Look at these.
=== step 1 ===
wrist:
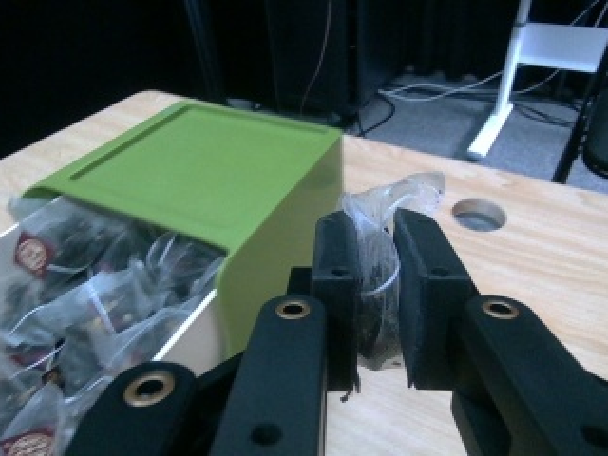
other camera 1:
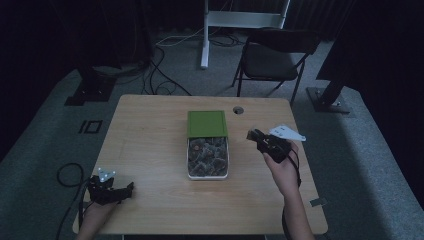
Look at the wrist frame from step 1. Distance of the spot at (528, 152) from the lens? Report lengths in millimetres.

1476 mm

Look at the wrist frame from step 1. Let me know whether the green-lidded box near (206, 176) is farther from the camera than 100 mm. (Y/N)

Y

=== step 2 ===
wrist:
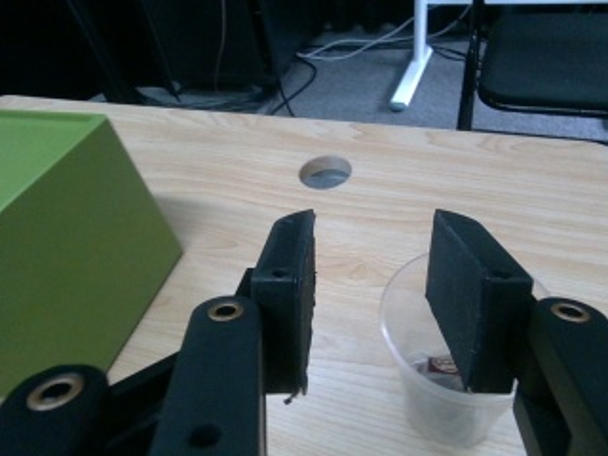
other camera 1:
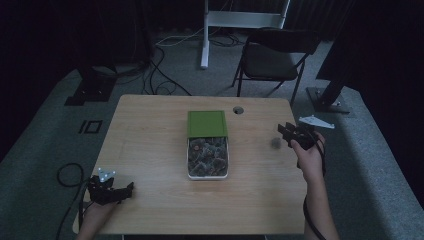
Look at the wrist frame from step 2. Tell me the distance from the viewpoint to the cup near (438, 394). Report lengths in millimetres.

149 mm

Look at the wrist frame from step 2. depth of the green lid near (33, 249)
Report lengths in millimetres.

222 mm

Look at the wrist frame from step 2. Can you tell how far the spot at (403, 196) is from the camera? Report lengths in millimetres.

348 mm

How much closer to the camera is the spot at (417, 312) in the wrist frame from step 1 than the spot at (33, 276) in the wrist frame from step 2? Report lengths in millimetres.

145 mm

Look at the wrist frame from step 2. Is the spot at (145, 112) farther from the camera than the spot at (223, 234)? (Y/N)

Y

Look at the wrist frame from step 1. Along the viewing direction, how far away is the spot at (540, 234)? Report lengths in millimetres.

356 mm

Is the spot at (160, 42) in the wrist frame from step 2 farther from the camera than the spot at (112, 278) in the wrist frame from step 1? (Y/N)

Y

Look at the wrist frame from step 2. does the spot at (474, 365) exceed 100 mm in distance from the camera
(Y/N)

N

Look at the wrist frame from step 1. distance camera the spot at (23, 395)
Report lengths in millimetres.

206 mm

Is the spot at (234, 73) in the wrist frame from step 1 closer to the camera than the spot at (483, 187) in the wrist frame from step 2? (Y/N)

N

